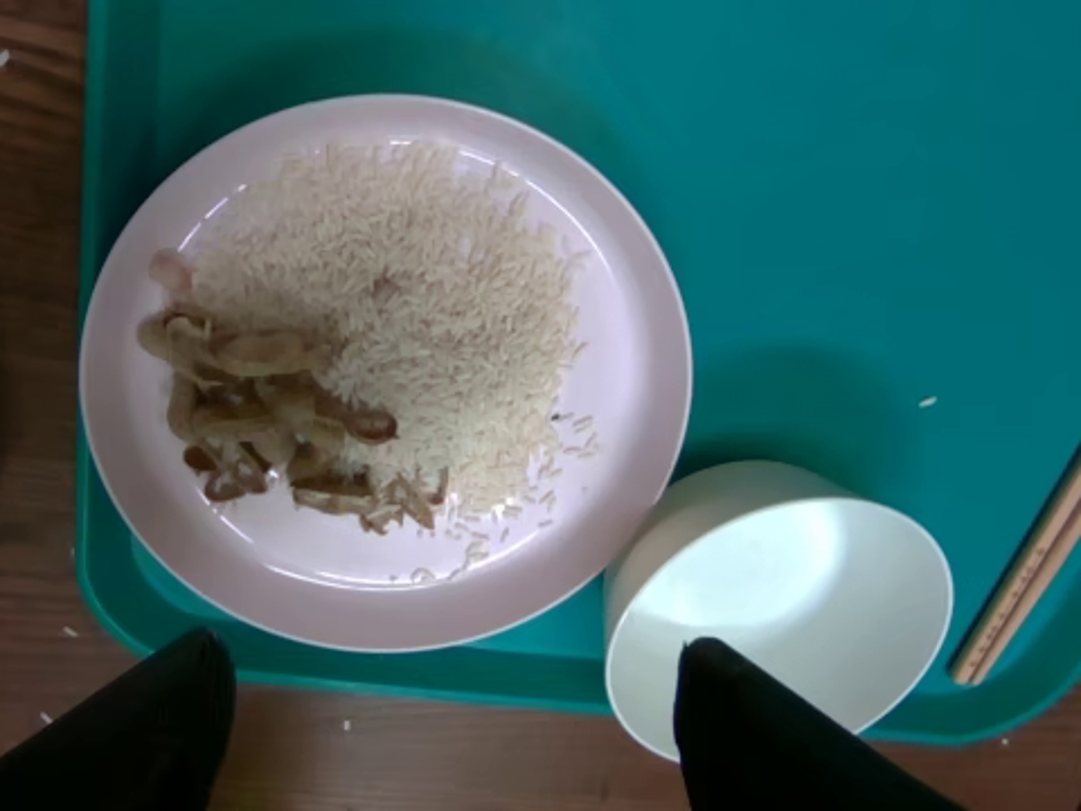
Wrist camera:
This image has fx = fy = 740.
Tell me if the white plate located at (336, 586) is wider than 44 cm.
No
The bowl located at (773, 564) or the teal tray, farther from camera?
The bowl
